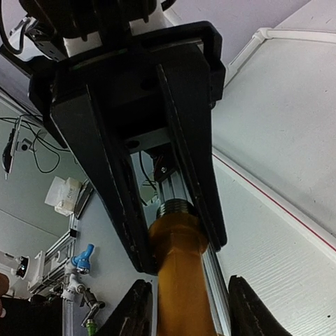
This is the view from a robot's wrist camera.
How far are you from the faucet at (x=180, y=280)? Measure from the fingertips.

2.1 cm away.

